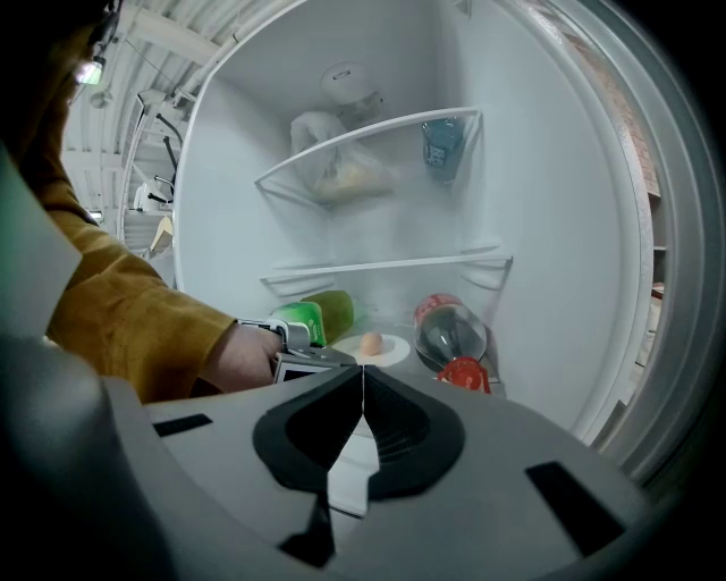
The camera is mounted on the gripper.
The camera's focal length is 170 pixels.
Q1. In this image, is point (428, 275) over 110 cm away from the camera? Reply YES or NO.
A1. NO

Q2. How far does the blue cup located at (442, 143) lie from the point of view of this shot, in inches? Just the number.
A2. 9.1

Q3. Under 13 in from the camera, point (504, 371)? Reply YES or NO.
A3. YES

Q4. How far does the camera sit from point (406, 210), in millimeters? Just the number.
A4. 444

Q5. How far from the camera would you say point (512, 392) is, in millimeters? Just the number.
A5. 151

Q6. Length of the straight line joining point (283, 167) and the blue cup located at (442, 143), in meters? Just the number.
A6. 0.281

